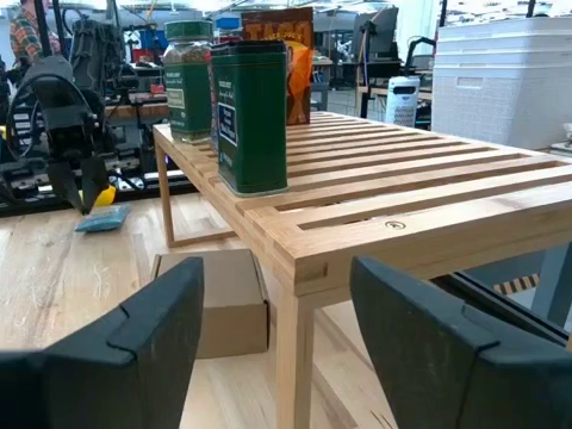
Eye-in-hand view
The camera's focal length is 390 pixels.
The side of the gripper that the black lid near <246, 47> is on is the left.
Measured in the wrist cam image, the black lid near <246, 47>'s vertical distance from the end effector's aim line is 67mm up.
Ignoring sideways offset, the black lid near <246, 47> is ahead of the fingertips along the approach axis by 117mm.
